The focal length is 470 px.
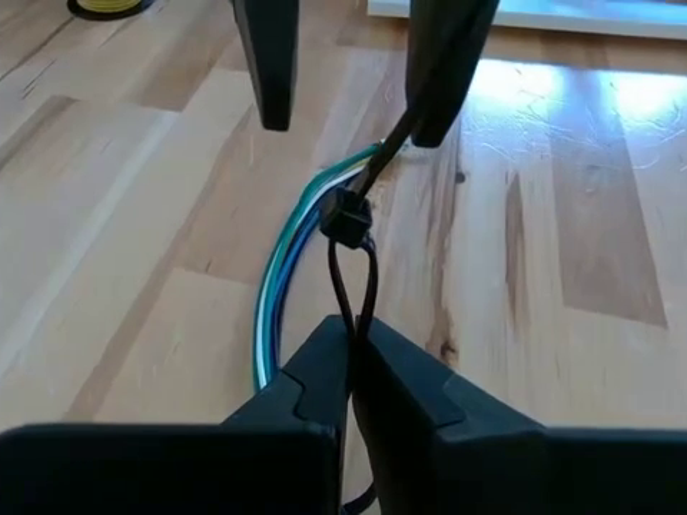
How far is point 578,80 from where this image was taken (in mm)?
325

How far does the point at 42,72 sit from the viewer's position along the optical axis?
11.78 inches

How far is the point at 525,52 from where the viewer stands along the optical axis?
0.34 m

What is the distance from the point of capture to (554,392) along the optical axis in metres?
0.19

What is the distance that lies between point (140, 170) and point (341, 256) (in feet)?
0.40

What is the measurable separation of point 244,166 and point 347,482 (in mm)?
170

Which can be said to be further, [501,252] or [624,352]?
[501,252]

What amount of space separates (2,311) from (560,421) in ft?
0.77

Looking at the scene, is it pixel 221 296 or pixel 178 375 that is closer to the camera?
pixel 178 375

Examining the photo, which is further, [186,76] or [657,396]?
[186,76]

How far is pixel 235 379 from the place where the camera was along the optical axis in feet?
0.60

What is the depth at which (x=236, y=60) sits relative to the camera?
1.051 feet

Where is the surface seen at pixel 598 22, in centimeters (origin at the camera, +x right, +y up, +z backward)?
(17.9, 16.6, -34.3)

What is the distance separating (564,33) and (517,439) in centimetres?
39.6

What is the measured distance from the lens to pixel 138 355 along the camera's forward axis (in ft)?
0.60

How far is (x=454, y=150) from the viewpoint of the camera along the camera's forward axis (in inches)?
10.86

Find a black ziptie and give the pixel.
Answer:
[345, 216]

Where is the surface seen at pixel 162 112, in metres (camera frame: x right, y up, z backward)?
(-0.113, 0.091, -0.281)
